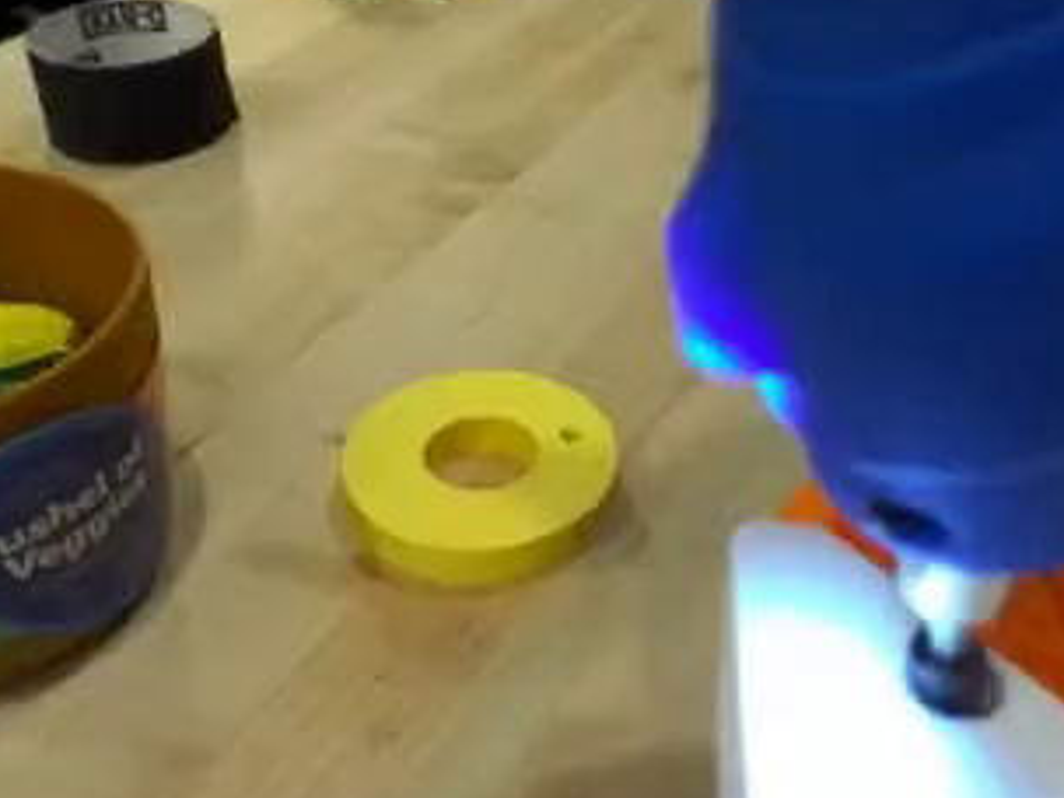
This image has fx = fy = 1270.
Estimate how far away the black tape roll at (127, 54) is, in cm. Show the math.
Real size ≈ 8.1 cm
Edge pixels: (43, 101), (223, 58)
Size in the image = √((223 − 43)² + (101 − 58)²) = 185 px
Depth = focal length × real size ÷ size in the image = 1270 × 8.1 ÷ 185 = 55.6 cm
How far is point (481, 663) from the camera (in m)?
0.363
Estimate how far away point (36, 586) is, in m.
0.327
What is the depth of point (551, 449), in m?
0.416
